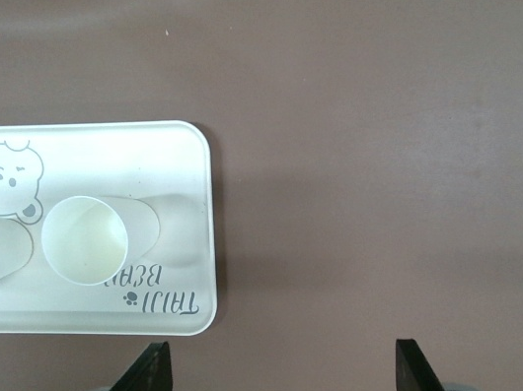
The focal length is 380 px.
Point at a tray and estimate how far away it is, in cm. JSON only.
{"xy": [203, 227], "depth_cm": 39.3}
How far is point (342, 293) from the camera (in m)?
0.392
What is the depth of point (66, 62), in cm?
38.9
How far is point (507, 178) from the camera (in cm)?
36.8
